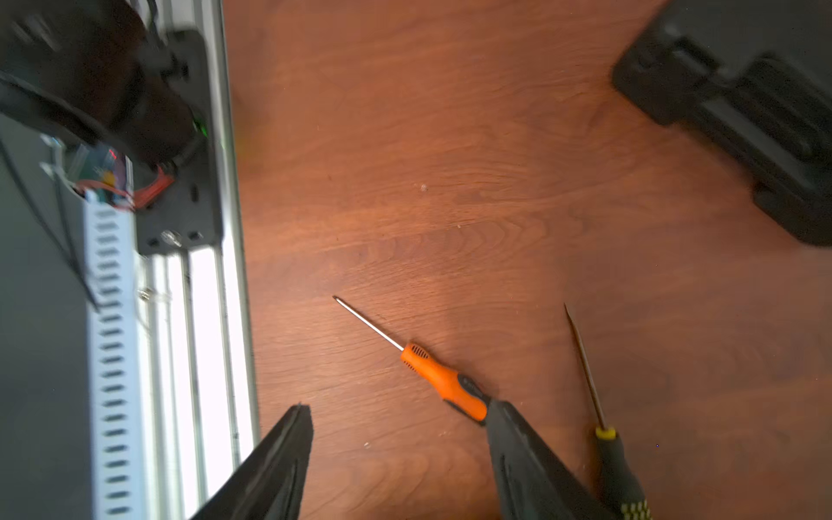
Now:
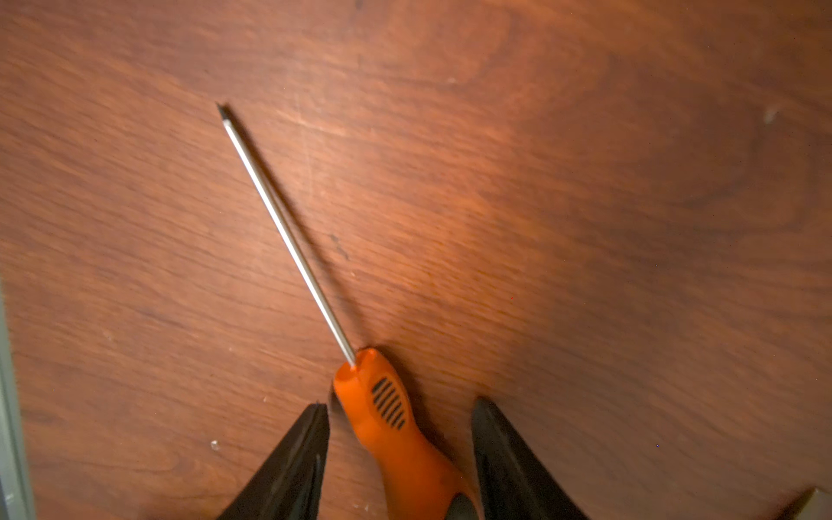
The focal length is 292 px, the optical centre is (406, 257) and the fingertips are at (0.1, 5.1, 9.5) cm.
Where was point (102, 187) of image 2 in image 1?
[298, 345]
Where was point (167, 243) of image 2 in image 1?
[325, 352]
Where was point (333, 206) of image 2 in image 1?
[373, 305]
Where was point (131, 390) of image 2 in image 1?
[322, 439]
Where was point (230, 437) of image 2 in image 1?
[372, 434]
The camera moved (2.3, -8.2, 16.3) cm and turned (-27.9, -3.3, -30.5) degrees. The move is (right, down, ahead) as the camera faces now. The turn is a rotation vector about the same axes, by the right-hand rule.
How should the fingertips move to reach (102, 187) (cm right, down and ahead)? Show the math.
Match in image 1: (298, 345)
Lens distortion: small
With the camera's turn undone = (298, 345) rotated by (27.9, 3.3, 30.5) degrees = (323, 143)
Parallax in x = 323 − 102 = 221 px
Pixels from centre = 323 − 406 = -83 px
Depth = (focal length × move right − pixels from centre × move ahead) / parallax = (292 × 2.3 − (-83) × 16.3) / 221 = (671.6 − (-1352.9)) / 221 = 2024.5 / 221 = 9.2 cm
Right of the camera = (x − centre x) × depth / focal length = (102 − 406) × 9.2 / 292 = -9.6 cm
Down from the camera = (y − centre y) × depth / focal length = (187 − 257) × 9.2 / 292 = -2.2 cm
Offset = (right, down, depth) − fingertips = (-9.6, -2.2, 9.2) − (0.1, 5.1, 9.5) = (-9.7, -7.3, -0.3) cm
Would closing now pinch that exact spot? no
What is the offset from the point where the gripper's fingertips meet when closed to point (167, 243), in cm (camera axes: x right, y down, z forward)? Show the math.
Match in image 1: (325, 352)
Lens distortion: small
With the camera's turn undone = (325, 352) rotated by (27.9, 3.3, 30.5) degrees = (344, 163)
Parallax in x = 344 − 167 = 177 px
Pixels from centre = 344 − 406 = -62 px
Depth = (focal length × move right − pixels from centre × move ahead) / parallax = (292 × 2.3 − (-62) × 16.3) / 177 = (671.6 − (-1010.6)) / 177 = 1682.2 / 177 = 9.5 cm
Right of the camera = (x − centre x) × depth / focal length = (167 − 406) × 9.5 / 292 = -7.8 cm
Down from the camera = (y − centre y) × depth / focal length = (243 − 257) × 9.5 / 292 = -0.5 cm
Offset = (right, down, depth) − fingertips = (-7.8, -0.5, 9.5) − (0.1, 5.1, 9.5) = (-7.9, -5.6, 0.0) cm
Would closing now pinch that exact spot? no
